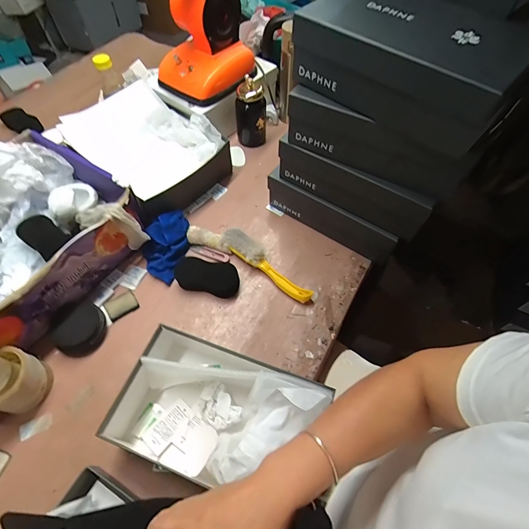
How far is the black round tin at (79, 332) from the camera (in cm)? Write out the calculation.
Opposite edges: (50, 330), (108, 330)
Real size across the line of sight ≈ 10.5 cm
Size in the image = 108 - 50 = 58 px
Focal length ≈ 330 px
Depth = focal length · real size / size in the image = 330 · 10.5 / 58 = 59.7 cm
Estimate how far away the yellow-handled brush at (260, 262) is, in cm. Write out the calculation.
Opposite edges: (224, 232), (312, 300)
Real size across the line of sight ≈ 23.2 cm
Size in the image = √((312 - 224)² + (300 - 232)²) = 111 px
Depth = focal length · real size / size in the image = 330 · 23.2 / 111 = 69.0 cm
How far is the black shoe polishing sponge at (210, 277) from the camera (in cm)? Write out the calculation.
Opposite edges: (174, 272), (239, 282)
Real size across the line of sight ≈ 13.6 cm
Size in the image = √((239 - 174)² + (282 - 272)²) = 66 px
Depth = focal length · real size / size in the image = 330 · 13.6 / 66 = 68.0 cm
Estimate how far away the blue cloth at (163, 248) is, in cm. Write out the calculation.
Opposite edges: (181, 211), (151, 275)
Real size across the line of sight ≈ 15.2 cm
Size in the image = √((181 - 151)² + (275 - 211)²) = 71 px
Depth = focal length · real size / size in the image = 330 · 15.2 / 71 = 70.6 cm
